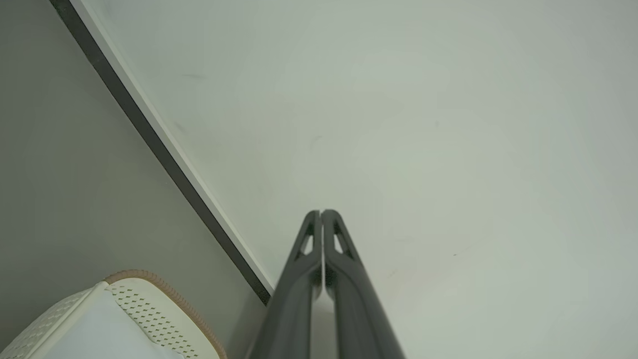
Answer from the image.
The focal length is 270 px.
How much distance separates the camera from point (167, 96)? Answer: 0.57m
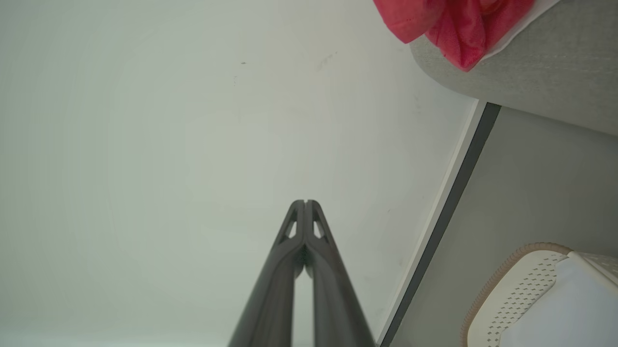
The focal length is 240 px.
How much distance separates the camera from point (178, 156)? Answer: 0.56m
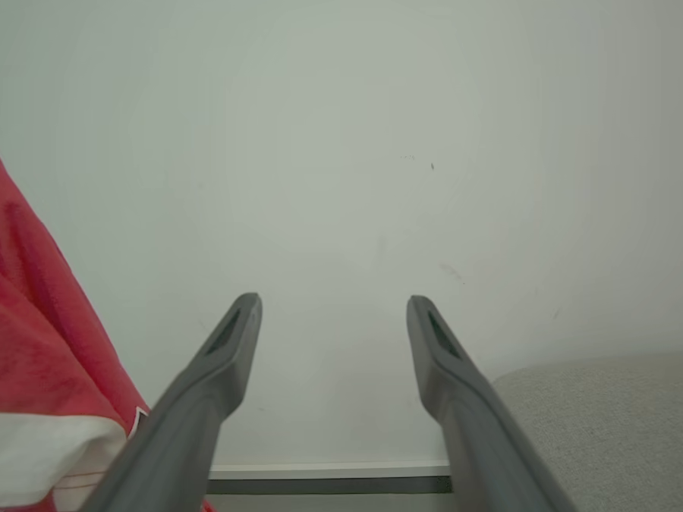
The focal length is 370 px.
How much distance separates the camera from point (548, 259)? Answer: 0.56m
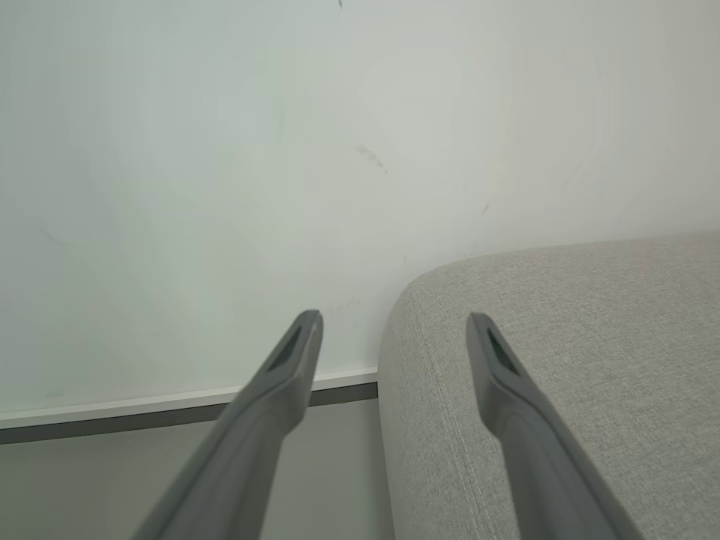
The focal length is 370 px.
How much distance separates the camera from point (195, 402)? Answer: 0.64m
